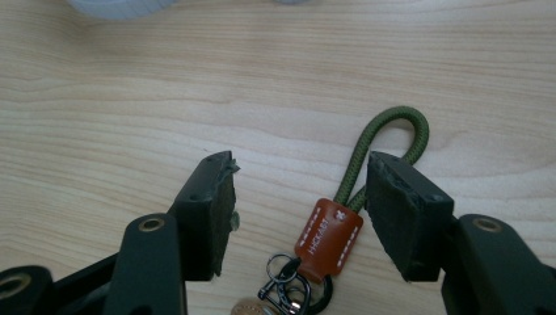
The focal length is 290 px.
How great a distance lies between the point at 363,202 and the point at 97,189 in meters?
0.164

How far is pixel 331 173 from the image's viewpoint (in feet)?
0.522

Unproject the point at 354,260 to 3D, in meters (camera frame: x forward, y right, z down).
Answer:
(0.145, 0.039, 0.053)

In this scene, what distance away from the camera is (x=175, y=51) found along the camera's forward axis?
0.201 metres

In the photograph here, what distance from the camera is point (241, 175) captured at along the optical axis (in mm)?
168

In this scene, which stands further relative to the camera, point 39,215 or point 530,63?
point 39,215

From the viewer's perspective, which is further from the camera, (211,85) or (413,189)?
(211,85)

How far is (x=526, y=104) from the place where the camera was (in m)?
0.151

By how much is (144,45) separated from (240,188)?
0.434 feet

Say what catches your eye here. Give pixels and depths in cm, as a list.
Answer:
- dark metal clasp [289,286]: 14.6 cm
- keychain [332,239]: 14.0 cm

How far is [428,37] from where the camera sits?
17.1 cm

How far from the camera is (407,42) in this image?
173 millimetres

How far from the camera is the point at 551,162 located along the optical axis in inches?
5.59

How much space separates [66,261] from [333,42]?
0.703 ft

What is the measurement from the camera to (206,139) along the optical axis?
0.178 meters

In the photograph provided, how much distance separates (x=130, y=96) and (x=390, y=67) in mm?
172

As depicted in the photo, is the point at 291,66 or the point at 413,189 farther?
the point at 291,66

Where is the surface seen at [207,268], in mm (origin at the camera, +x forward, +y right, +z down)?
(74, -18, 29)
